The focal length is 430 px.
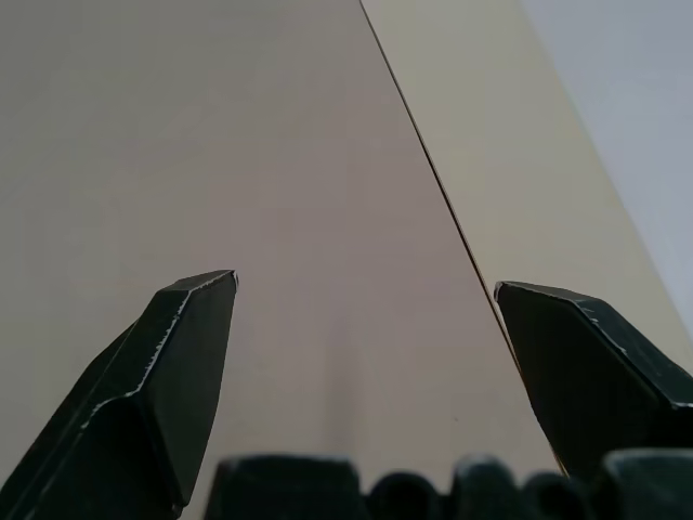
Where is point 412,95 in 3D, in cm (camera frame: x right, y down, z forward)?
(5.9, -13.5, 35.3)

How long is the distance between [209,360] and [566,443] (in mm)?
66

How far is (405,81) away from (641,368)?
337mm

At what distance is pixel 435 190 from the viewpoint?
317 mm

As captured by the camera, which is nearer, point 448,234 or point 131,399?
point 131,399

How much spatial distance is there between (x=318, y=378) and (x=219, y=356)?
0.353 ft

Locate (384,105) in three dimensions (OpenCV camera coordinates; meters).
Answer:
(0.034, -0.117, 0.324)

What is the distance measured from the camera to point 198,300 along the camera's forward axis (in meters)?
0.077

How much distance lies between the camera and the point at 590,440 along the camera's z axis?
0.226 ft

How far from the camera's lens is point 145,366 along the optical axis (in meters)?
0.061

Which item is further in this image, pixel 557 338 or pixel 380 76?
pixel 380 76

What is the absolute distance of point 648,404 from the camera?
0.059 m

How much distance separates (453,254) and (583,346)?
231mm

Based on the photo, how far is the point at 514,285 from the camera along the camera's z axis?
9.5cm

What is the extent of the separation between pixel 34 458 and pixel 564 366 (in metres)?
0.081

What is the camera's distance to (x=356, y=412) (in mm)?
197

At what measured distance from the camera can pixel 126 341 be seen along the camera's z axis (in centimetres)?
6.5

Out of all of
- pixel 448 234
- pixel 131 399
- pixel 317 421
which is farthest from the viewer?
pixel 448 234

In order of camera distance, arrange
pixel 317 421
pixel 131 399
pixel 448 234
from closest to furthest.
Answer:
pixel 131 399 → pixel 317 421 → pixel 448 234

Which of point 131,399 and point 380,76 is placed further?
point 380,76

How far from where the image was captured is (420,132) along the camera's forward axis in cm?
33.8

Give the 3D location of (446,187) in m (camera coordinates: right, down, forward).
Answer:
(0.081, -0.055, 0.327)
